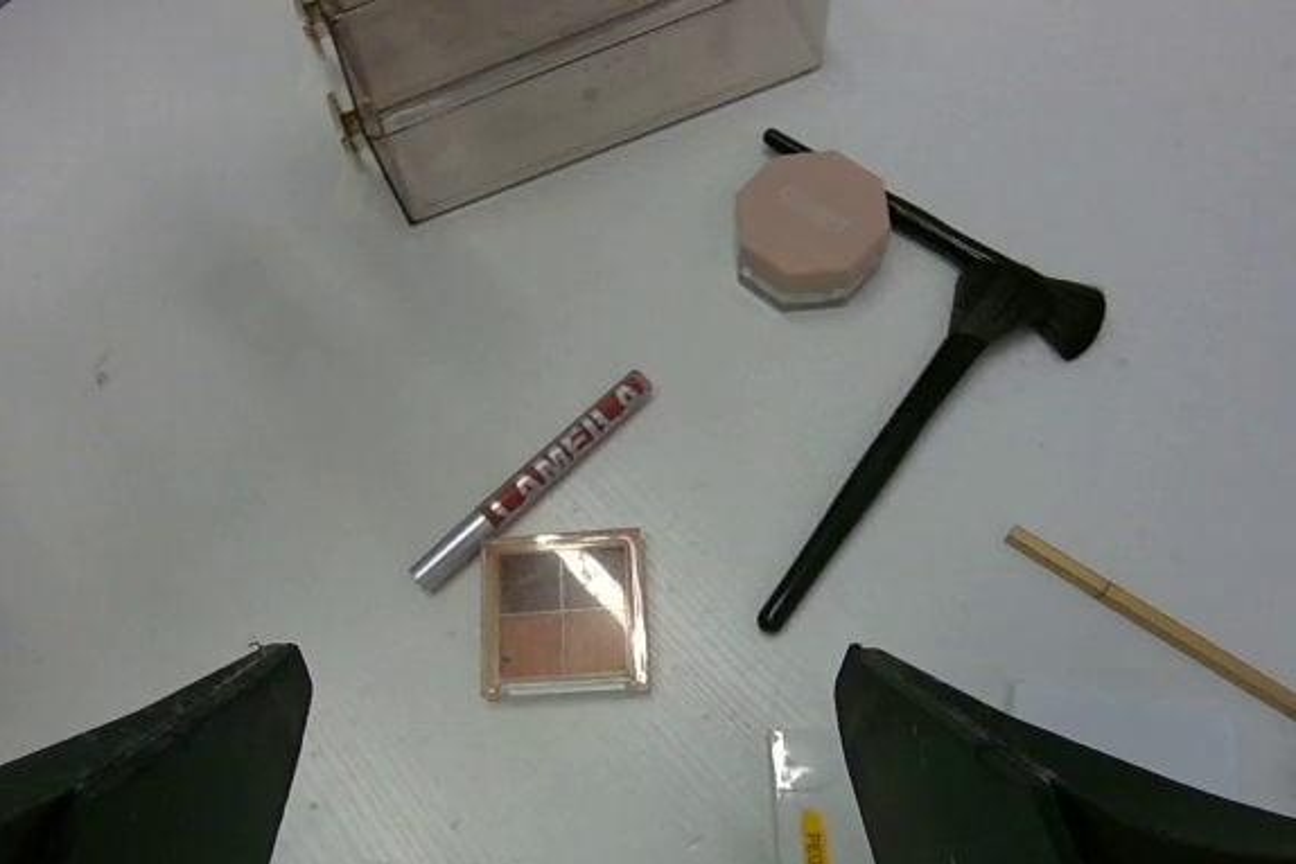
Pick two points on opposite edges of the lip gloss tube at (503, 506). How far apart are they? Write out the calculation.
Real span ≈ 13.2 cm
Opposite edges: (418, 583), (646, 378)
Span in the image = √((646 - 418)² + (583 - 378)²) = 307 px
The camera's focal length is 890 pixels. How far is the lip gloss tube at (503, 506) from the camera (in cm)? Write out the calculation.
Distance from the camera = focal length · real span / span in the image = 890 · 13.2 / 307 = 38.3 cm
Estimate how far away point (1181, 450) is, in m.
0.35
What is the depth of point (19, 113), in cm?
51.5
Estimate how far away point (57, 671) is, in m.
0.40
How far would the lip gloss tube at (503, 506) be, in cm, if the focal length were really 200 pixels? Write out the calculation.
Distance from the camera = focal length · real span / span in the image = 200 · 13.2 / 307 = 8.6 cm
